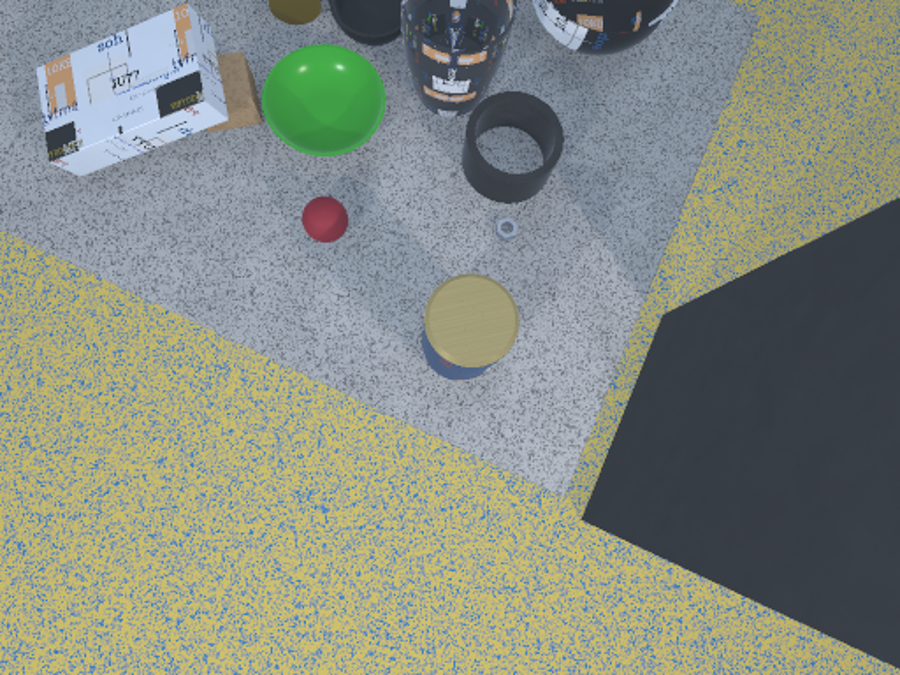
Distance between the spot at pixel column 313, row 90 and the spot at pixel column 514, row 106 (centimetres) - 20.3 centimeters
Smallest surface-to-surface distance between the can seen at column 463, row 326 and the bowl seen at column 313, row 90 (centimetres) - 17.0 centimeters
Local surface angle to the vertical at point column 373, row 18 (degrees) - 90 degrees
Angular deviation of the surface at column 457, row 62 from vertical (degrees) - 1 degree
